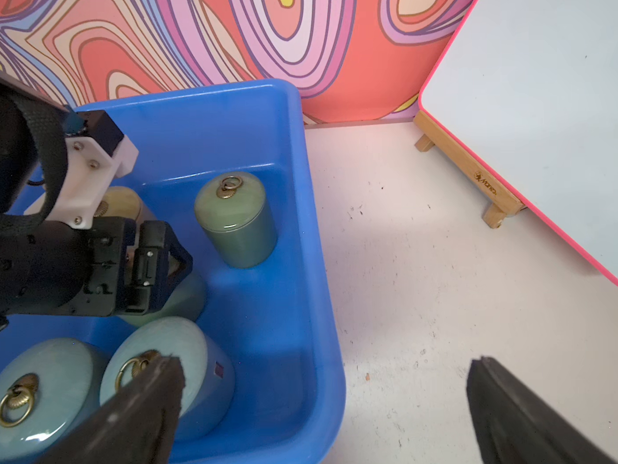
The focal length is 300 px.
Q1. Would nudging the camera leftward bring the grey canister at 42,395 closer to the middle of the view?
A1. Yes.

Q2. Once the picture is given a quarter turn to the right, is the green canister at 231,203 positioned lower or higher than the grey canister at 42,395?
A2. Lower.

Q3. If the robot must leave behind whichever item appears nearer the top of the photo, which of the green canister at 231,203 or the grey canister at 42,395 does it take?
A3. The grey canister.

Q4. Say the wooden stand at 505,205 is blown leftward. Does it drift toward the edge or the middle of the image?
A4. The middle.

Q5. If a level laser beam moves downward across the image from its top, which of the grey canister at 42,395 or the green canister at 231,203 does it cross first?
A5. The green canister.

